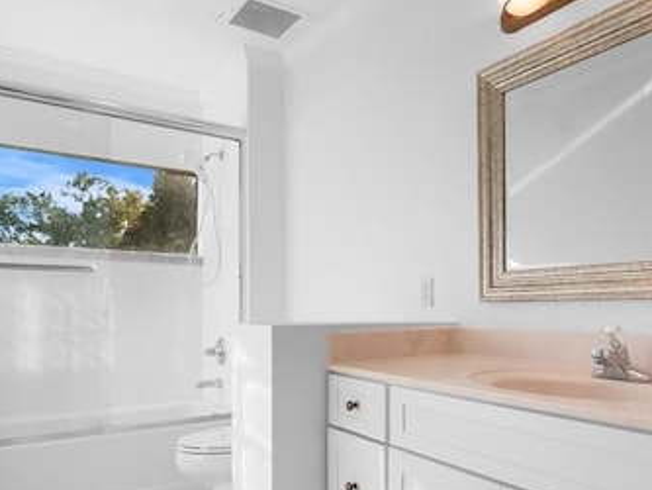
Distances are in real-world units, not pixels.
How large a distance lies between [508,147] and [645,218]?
1.69ft

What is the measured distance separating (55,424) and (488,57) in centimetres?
257

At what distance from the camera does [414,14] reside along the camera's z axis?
85.4 inches

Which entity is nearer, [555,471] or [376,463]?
[555,471]

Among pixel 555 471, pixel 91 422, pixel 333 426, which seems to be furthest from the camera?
pixel 91 422

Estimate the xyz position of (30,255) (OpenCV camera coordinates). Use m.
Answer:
(-1.48, 0.08, 2.79)

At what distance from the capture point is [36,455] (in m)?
2.35

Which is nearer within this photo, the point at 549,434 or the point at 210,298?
the point at 549,434

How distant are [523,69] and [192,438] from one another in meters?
1.96

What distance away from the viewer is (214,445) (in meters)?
2.12

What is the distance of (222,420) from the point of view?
9.26 feet

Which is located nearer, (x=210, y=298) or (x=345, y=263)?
(x=345, y=263)

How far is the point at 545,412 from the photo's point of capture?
886 millimetres

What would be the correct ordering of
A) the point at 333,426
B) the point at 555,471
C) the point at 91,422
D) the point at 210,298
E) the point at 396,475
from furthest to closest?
the point at 210,298
the point at 91,422
the point at 333,426
the point at 396,475
the point at 555,471

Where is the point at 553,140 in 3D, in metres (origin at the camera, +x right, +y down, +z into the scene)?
(0.70, -0.32, 1.58)

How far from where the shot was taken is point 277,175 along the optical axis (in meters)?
2.96

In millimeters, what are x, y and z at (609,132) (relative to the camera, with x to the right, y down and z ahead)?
(800, -310, 1426)

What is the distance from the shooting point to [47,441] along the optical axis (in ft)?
7.88

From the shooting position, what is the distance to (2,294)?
271cm

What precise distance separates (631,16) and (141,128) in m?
2.48

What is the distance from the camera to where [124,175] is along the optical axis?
3118 millimetres

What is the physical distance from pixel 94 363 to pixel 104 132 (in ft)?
4.21

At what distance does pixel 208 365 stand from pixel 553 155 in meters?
2.30
